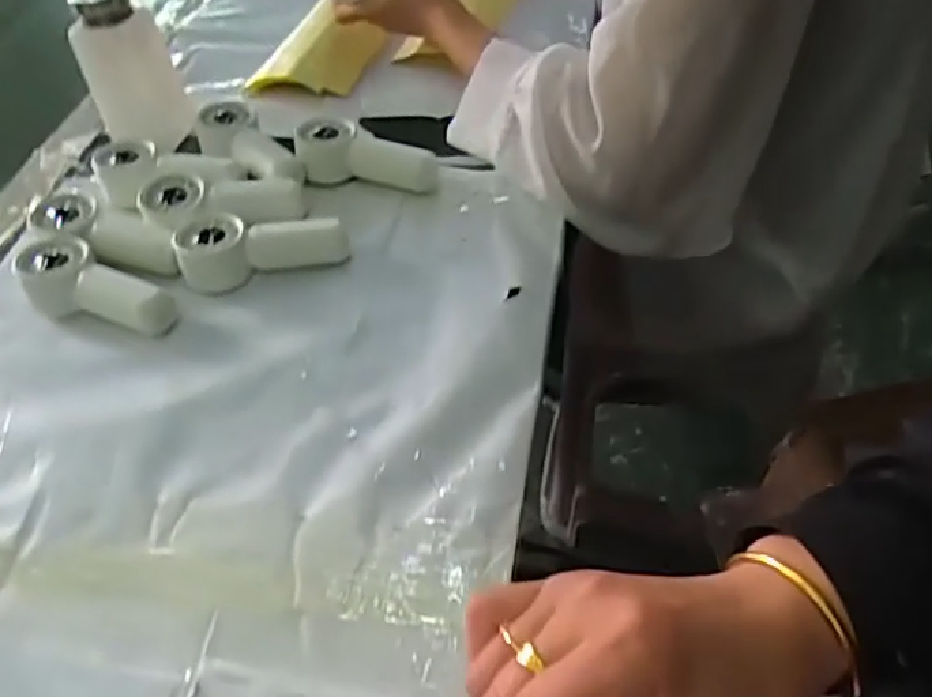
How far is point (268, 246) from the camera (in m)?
0.510
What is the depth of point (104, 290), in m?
0.487
